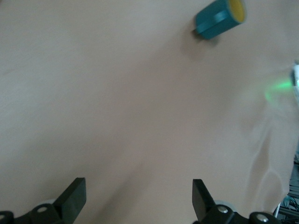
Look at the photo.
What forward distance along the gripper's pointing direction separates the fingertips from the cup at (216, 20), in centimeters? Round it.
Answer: 27 cm
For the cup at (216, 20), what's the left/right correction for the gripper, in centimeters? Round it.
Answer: right: 16 cm
